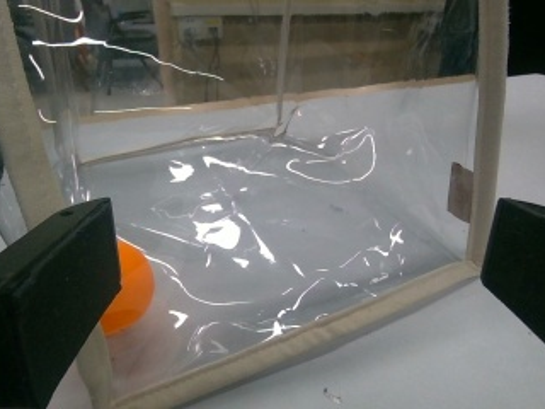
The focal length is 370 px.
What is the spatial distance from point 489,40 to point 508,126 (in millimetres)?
321

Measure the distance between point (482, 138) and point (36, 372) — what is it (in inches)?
7.80

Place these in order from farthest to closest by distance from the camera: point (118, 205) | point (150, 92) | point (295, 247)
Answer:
point (150, 92), point (118, 205), point (295, 247)

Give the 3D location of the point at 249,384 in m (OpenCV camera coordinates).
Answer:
(-0.010, 0.075, 0.154)

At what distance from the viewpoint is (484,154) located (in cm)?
18.7

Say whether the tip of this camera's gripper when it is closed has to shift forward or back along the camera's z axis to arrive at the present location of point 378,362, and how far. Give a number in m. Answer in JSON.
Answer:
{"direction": "forward", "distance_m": 0.053}

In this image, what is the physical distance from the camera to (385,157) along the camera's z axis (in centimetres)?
35.2

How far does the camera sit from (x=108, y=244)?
8.8 cm

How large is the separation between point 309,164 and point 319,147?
0.136 feet

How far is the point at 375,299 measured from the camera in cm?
19.0

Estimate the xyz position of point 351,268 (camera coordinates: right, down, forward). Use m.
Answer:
(0.046, 0.037, 0.217)

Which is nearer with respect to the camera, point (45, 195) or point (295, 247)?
point (45, 195)

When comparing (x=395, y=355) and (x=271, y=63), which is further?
(x=271, y=63)

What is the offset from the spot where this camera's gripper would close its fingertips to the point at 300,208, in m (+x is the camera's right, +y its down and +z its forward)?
(0.014, 0.001, 0.158)

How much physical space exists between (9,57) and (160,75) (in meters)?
0.349

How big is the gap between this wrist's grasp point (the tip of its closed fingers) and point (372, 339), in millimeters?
97

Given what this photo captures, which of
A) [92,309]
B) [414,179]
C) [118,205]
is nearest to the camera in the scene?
[92,309]

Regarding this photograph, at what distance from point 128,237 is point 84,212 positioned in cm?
16.0

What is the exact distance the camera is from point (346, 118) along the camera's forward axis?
442 mm

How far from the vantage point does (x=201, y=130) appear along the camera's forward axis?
391 millimetres

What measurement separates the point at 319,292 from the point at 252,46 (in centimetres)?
34.0

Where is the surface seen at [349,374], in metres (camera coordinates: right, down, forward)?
(0.033, 0.073, 0.159)

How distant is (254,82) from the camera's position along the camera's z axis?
46.3cm

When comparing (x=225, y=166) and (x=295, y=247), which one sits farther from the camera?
(x=225, y=166)

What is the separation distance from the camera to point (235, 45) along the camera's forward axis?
43.5 centimetres

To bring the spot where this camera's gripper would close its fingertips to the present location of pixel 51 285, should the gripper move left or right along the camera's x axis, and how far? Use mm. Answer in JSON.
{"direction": "left", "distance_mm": 46}

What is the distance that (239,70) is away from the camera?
450 mm
